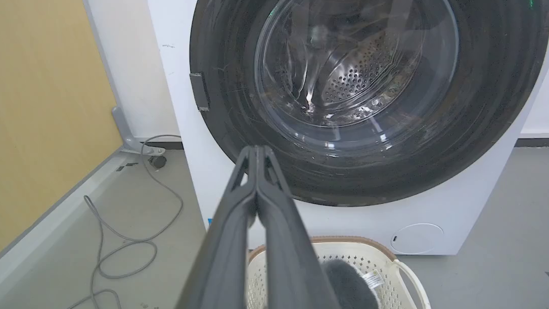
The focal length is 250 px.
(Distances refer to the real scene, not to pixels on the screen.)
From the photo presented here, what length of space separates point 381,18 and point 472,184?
36.5 centimetres

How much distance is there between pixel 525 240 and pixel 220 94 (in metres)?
0.86

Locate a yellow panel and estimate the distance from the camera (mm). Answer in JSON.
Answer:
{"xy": [12, 115], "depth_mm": 606}

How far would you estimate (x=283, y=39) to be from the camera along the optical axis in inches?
15.32

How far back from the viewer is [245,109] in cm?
41.8

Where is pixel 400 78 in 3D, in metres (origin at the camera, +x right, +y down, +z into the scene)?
(0.218, -0.131, 0.428)

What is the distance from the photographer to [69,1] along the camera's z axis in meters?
0.73

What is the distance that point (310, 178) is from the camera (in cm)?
46.2

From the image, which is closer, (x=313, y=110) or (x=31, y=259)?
(x=313, y=110)

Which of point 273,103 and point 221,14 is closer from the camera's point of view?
point 221,14

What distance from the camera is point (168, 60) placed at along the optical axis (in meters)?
0.39

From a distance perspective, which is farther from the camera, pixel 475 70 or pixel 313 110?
pixel 313 110

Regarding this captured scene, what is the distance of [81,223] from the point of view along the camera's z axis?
0.80 meters

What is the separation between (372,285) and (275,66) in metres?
0.44

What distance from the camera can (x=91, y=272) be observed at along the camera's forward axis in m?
0.65

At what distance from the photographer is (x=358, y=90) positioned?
1.467 ft

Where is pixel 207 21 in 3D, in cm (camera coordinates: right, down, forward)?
(-9.4, -18.5, 32.8)

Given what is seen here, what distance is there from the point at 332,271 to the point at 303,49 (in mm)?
414
